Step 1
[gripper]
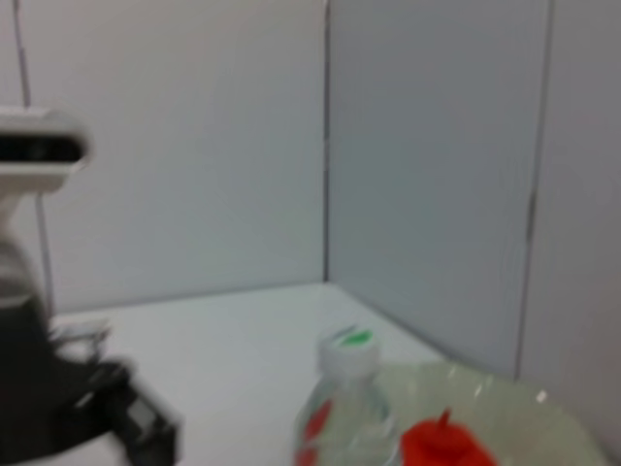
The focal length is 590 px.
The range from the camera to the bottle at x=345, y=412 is 299 mm.
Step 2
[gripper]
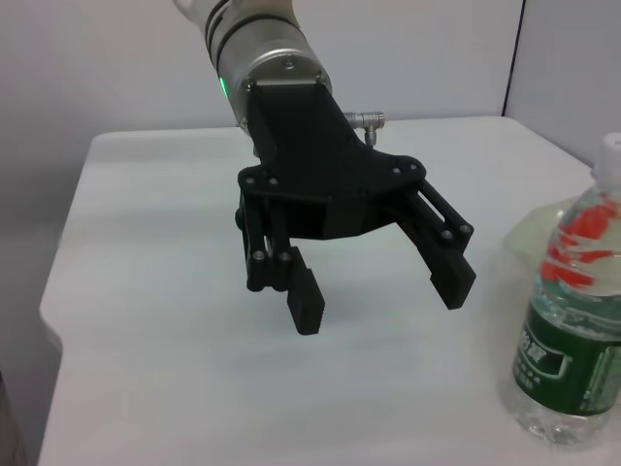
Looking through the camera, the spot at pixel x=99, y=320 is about 434 mm away.
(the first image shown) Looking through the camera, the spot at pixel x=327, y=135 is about 888 mm away.
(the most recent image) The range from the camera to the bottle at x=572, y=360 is 313 mm.
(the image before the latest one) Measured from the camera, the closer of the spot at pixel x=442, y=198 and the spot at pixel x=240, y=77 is the spot at pixel x=442, y=198.
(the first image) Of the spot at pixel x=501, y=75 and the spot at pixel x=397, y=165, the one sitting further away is the spot at pixel x=397, y=165.
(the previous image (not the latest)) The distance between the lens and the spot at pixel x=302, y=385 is 612 mm.
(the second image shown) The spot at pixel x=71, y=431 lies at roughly 344 mm from the camera.
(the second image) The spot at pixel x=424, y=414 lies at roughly 364 mm from the camera.
